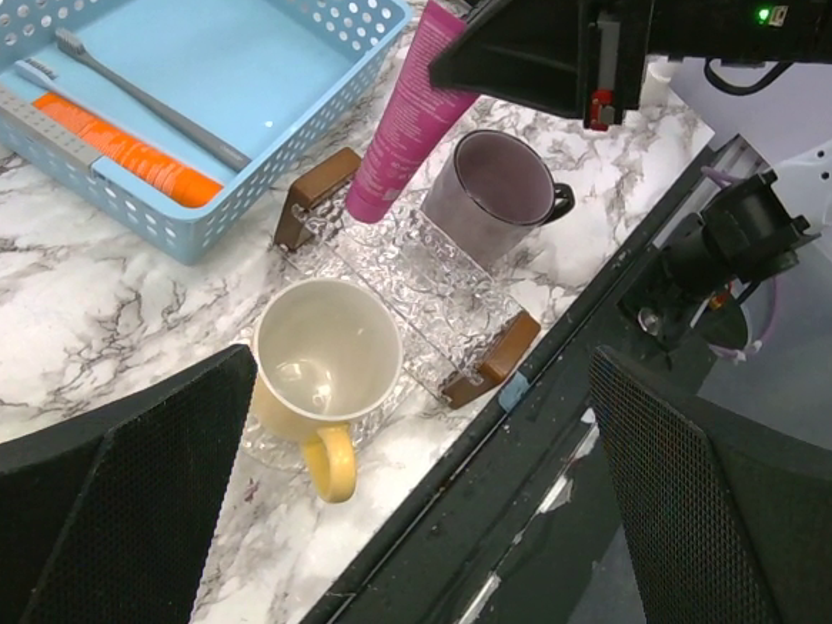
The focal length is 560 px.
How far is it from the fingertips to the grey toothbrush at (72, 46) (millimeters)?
approx. 429mm

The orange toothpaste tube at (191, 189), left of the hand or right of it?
left

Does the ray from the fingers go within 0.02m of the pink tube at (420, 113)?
no

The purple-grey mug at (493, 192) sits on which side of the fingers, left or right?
right

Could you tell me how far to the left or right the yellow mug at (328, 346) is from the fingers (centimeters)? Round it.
left by 7cm

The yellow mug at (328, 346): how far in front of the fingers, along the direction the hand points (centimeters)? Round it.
approx. 13cm

